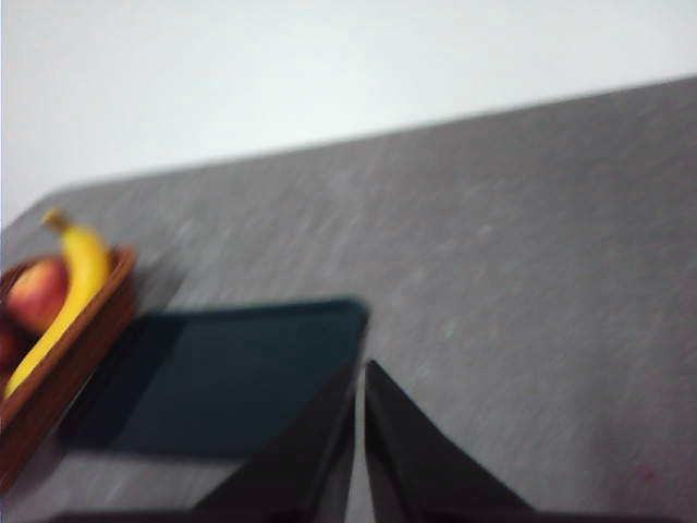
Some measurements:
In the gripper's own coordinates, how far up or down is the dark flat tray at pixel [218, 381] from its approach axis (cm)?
down: 18.4

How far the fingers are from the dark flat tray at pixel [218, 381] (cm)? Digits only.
34.1

